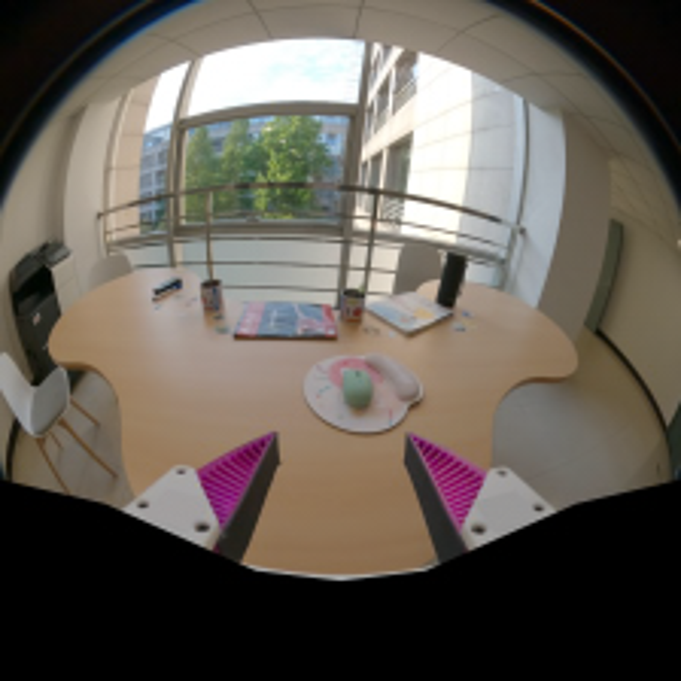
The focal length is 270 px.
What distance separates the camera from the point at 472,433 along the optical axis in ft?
1.503

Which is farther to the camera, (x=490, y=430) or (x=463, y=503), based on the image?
(x=490, y=430)

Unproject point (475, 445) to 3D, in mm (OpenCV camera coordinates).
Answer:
(258, 202, 433)

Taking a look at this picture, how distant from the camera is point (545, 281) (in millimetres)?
1639

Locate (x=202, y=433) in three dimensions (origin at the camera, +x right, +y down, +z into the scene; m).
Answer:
(-0.245, 0.165, 0.403)

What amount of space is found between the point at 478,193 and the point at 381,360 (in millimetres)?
2856

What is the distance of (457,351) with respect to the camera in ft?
2.338

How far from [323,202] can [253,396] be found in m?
1.811

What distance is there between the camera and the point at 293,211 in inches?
74.70

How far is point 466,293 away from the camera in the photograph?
1.143 m

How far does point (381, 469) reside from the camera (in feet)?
1.274

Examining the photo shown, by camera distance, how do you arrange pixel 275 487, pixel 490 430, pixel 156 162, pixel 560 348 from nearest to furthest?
pixel 275 487 < pixel 490 430 < pixel 560 348 < pixel 156 162

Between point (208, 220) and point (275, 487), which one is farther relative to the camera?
point (208, 220)

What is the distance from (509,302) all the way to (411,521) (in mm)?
1206

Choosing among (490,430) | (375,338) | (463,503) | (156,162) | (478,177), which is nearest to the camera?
(463,503)

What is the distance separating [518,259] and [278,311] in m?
2.269

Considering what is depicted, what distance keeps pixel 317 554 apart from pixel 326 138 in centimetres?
223.5

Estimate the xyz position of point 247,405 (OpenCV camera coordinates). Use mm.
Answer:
(-177, 126, 475)

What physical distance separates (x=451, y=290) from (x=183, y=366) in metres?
0.908

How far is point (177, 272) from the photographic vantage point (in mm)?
1065

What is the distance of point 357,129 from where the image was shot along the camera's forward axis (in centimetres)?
149.4

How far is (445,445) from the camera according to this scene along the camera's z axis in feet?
1.428

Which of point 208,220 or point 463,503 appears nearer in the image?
point 463,503
